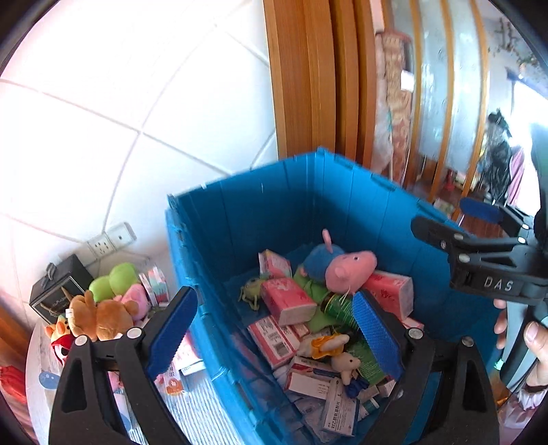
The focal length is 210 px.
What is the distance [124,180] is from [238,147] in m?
0.40

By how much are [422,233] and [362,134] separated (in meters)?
0.83

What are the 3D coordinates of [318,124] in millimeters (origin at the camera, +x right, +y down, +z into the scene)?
(159, -368, 648)

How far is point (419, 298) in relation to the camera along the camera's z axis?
34.2cm

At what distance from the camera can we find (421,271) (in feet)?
1.07

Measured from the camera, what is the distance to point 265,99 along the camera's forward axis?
632 mm

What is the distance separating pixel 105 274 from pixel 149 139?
0.52m

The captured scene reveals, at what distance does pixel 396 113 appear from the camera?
79.8 cm

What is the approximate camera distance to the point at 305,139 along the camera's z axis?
0.68 meters

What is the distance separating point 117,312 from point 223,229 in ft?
1.08

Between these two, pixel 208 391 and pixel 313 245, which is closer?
pixel 208 391

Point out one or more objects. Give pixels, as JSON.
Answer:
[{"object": "table", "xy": [192, 421]}]

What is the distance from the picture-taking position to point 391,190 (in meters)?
0.35

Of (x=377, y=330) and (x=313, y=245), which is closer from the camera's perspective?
(x=377, y=330)

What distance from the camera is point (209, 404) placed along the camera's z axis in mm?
318

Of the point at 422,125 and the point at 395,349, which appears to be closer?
the point at 395,349

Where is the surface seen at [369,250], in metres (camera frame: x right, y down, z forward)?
(0.223, 0.045, 0.452)

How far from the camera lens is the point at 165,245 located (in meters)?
0.71
